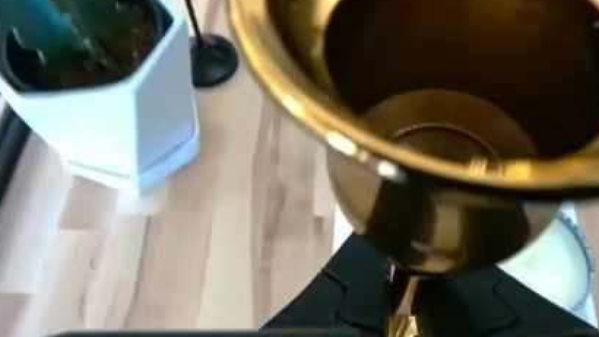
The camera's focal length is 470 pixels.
the spot at pixel (136, 69) camera distance:
14.6 in
the spot at pixel (197, 86) camera distance:
21.1 in
the spot at pixel (102, 191) camera distance:
19.7 in
